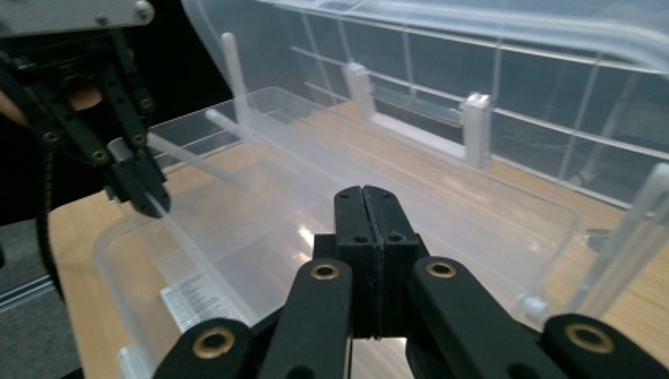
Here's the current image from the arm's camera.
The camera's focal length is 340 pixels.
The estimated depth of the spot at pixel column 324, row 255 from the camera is nine centimetres.
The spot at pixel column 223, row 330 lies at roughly six centimetres from the camera.
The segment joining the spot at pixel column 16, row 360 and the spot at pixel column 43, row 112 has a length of one hundred sixteen centimetres.
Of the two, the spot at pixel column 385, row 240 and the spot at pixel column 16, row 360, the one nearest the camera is the spot at pixel column 385, row 240.
